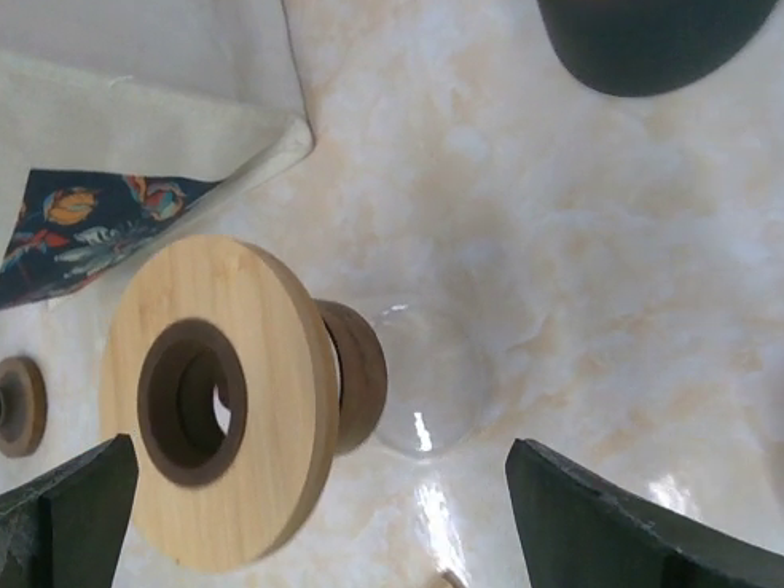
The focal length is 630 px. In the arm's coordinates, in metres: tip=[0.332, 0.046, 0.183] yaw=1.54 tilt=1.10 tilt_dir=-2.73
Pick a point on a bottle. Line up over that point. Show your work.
Bottle: at (630, 35)
Going straight down, the gripper lands at: (573, 431)
Gap right in the image ≈ 0.042 m
Gap up in the image ≈ 0.144 m
Image right, in the arm's axes = (cos(yaw), sin(yaw)) = (cos(1.54), sin(1.54)) = (0.031, 1.000)
Image up, in the arm's axes = (-sin(yaw), cos(yaw)) = (-1.000, 0.031)
Move = gap right × image right + gap up × image up = 0.042 × (0.031, 1.000) + 0.144 × (-1.000, 0.031) = (-0.143, 0.046) m
Target = tip + move = (0.332, 0.046) + (-0.143, 0.046) = (0.189, 0.092) m
Distance to move = √((-0.143)² + 0.046²) = 0.150 m
Lined up to begin with (within 0.02 m)? 0.150 ≥ 0.02, so no
